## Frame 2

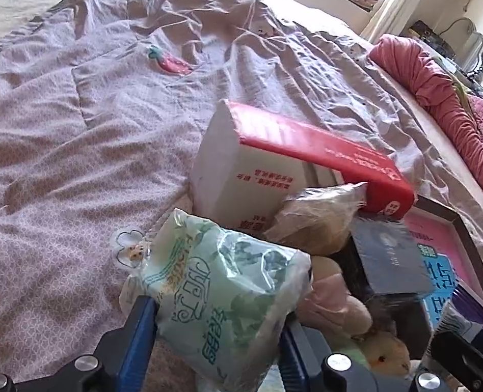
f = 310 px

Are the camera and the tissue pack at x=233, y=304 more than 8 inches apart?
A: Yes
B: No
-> B
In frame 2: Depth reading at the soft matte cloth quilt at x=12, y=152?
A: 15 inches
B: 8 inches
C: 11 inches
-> B
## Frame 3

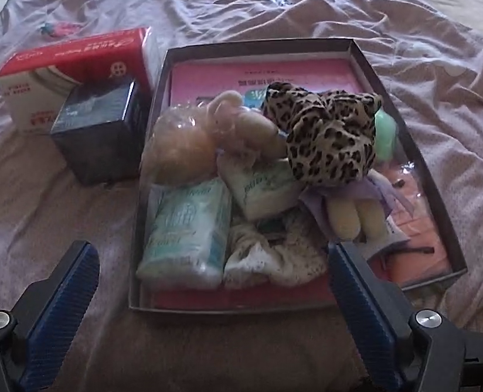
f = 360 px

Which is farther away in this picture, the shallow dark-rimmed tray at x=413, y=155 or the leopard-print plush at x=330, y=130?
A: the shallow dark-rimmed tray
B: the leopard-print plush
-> A
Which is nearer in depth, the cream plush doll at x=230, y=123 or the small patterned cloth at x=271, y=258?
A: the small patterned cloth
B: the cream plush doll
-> A
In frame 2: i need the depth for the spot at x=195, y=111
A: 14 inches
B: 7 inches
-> A
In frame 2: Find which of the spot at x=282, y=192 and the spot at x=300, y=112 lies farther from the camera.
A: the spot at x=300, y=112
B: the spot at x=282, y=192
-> A
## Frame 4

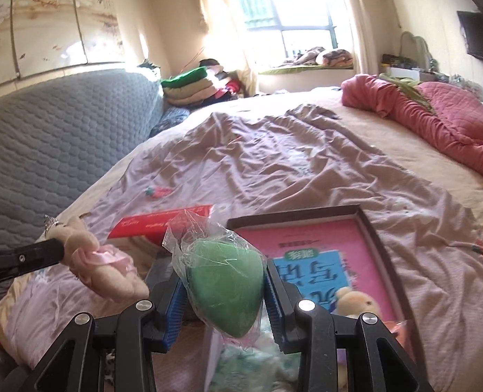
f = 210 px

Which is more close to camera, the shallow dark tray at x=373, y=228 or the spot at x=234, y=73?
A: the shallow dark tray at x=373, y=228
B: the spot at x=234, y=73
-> A
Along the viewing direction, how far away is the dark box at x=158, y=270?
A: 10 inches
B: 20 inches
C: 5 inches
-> A
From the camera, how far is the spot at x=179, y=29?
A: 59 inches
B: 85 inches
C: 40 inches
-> B
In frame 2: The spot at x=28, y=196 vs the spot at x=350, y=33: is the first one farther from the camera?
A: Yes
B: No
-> B
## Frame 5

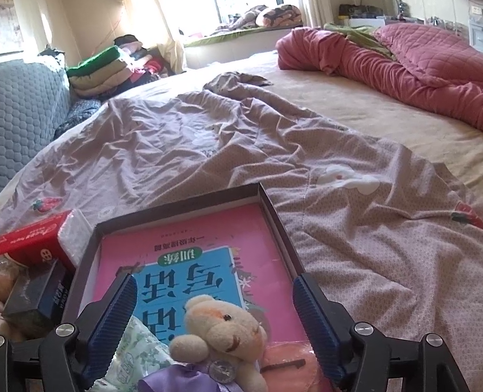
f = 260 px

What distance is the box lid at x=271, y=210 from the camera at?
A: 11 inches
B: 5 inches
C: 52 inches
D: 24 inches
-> A
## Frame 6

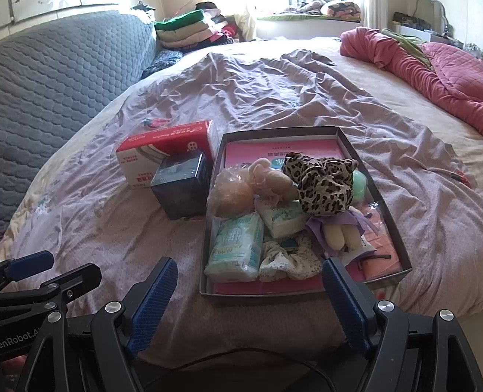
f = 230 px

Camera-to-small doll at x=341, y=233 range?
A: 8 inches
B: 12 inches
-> A
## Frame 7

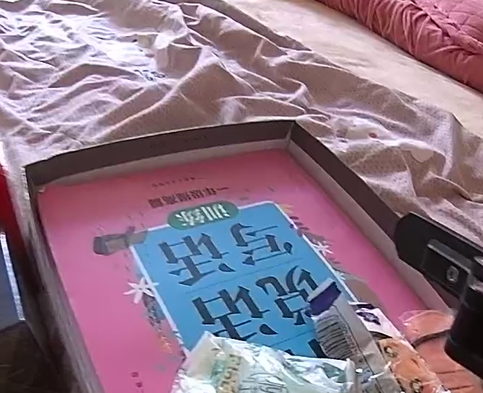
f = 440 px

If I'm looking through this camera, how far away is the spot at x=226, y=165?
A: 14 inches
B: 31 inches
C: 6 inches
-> A
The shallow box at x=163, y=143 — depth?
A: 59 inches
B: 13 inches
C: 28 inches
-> B
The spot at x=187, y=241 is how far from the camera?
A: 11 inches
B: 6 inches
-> A
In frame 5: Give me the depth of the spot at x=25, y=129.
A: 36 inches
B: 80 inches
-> A
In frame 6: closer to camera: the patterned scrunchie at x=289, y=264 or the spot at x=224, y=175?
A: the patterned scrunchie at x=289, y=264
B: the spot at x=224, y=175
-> A
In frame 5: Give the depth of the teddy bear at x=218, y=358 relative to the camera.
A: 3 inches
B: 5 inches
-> B
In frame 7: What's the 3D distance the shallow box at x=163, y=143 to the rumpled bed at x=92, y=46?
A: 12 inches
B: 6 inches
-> A
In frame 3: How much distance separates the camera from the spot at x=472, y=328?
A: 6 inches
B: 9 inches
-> B
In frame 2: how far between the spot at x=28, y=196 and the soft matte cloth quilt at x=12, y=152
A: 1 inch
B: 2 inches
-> B
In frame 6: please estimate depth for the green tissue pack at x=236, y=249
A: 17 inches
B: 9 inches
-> B
